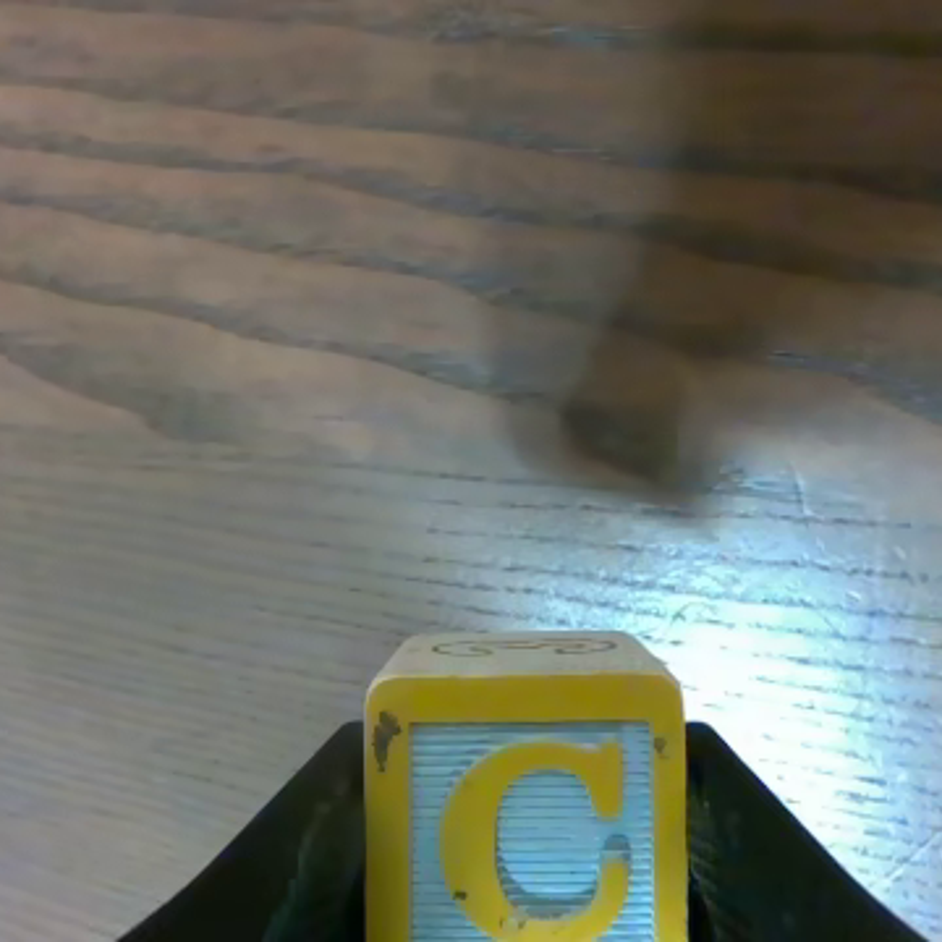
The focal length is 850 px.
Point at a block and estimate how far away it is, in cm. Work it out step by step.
Position in the image: (522, 749)
Edge pixels: (365, 787), (684, 787)
Size in the image = 684 - 365 = 319 px
Real size ≈ 2.9 cm
Depth = focal length * real size / size in the image = 850 * 2.9 / 319 = 7.7 cm
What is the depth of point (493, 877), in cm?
7.5
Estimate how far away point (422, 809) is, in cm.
7.6
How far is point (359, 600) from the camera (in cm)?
15.6
